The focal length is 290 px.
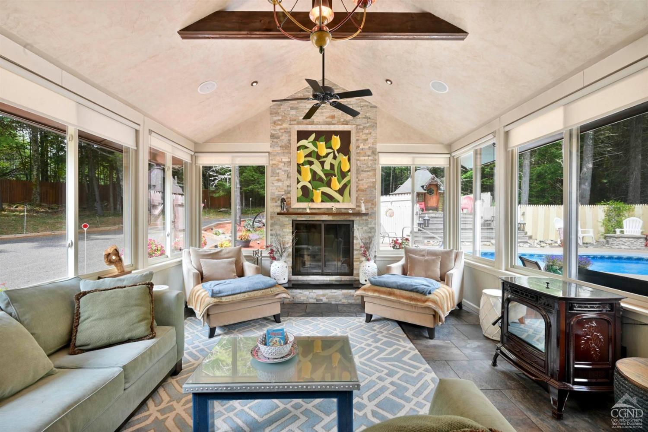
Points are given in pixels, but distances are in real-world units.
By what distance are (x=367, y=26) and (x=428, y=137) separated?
2672 millimetres

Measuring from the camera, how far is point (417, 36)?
2768 millimetres

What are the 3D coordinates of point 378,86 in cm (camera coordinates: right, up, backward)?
(79, 189, -430)

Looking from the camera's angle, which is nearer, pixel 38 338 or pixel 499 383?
pixel 38 338

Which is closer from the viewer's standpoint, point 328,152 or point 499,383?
point 499,383

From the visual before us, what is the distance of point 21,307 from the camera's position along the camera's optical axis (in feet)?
5.92

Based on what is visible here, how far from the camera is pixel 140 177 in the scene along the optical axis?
3492 mm

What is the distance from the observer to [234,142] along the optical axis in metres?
5.09

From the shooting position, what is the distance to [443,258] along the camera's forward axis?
4.13m

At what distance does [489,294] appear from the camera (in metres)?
3.23

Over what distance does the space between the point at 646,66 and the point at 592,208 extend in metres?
1.11

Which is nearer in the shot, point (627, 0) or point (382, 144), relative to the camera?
point (627, 0)

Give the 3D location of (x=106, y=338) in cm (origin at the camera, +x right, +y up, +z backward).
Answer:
(-149, -84, -202)

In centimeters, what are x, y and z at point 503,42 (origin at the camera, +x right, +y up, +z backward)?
(156, 151, -258)

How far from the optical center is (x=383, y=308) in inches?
144

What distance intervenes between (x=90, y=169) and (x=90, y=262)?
2.95 ft

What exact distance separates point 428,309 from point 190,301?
2786mm

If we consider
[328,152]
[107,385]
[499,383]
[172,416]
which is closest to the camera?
[107,385]

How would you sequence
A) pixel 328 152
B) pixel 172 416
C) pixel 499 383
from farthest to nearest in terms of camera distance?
pixel 328 152, pixel 499 383, pixel 172 416

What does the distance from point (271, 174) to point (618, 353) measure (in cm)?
452

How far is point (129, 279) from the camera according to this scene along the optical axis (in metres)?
2.39

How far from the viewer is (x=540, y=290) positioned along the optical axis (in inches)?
87.8

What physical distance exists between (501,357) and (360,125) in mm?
3823
